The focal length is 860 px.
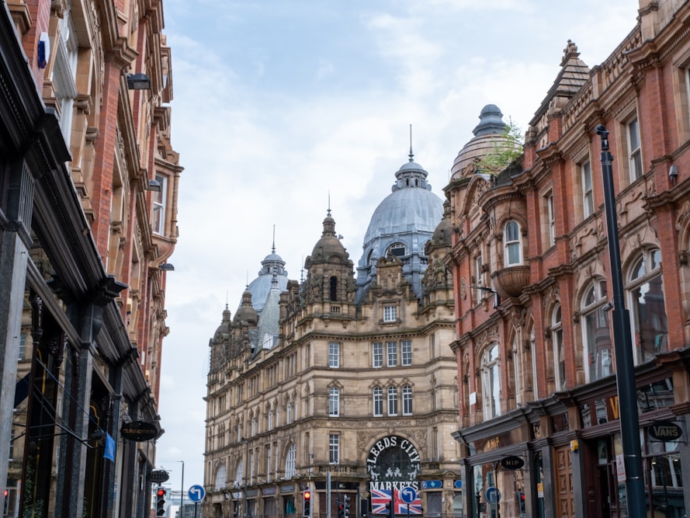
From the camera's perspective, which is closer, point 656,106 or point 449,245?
point 656,106

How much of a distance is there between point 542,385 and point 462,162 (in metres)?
14.9

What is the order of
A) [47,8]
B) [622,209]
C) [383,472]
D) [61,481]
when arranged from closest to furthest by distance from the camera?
[47,8] < [61,481] < [622,209] < [383,472]

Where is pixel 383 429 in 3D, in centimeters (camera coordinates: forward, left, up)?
(7014, -314, -1377)

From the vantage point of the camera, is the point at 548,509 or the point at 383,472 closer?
the point at 548,509

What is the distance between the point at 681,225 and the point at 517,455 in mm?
11753

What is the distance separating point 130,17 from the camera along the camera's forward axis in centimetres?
1999

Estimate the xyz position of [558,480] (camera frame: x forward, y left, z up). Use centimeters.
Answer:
(2536, -623, -646)

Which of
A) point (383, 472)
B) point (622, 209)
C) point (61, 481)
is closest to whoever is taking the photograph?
point (61, 481)

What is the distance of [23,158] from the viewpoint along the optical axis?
30.8 ft

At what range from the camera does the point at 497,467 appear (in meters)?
30.6

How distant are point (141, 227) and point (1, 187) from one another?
1771 centimetres

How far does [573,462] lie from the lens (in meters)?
23.8

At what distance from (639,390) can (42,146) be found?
15452 mm

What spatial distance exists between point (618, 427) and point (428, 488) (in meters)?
46.3

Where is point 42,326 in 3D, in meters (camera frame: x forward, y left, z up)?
(12.04, 4.24, -0.95)

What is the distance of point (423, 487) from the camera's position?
6594cm

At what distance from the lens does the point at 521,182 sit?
1108 inches

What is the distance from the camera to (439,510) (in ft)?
214

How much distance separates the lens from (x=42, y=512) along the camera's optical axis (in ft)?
41.6

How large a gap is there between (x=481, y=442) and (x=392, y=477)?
123 feet

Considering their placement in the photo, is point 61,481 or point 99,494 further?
point 99,494

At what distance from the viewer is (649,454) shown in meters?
19.6
